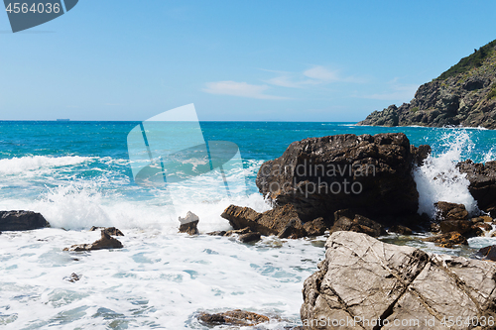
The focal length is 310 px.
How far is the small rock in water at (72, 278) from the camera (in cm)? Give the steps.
Edge pixels: (63, 279), (80, 276)
Physical size ≈ 29.0 cm
Size in pixels = √((80 − 63)² + (279 − 276)²) = 17 px
Depth = focal length × physical size ÷ size in pixels = 310 × 29.0 ÷ 17 = 528.8 cm
